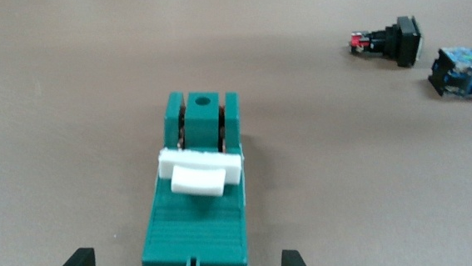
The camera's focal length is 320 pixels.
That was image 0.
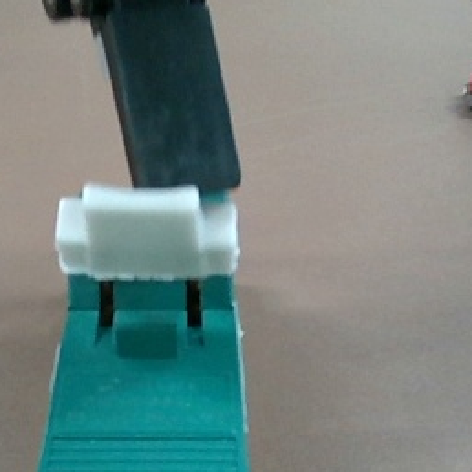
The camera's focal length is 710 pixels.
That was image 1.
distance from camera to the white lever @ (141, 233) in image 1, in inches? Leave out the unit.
6.2
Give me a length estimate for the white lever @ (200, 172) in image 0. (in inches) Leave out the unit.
1.6
